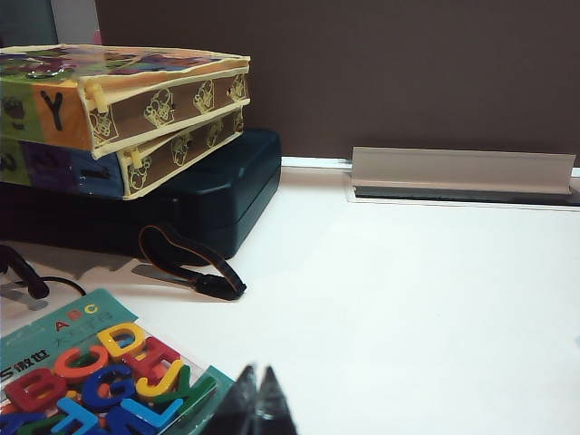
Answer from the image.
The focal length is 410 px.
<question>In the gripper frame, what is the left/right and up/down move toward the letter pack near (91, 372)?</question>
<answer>12.1 cm left, then 12.9 cm down</answer>
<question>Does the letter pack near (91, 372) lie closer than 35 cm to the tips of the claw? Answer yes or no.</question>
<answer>yes</answer>
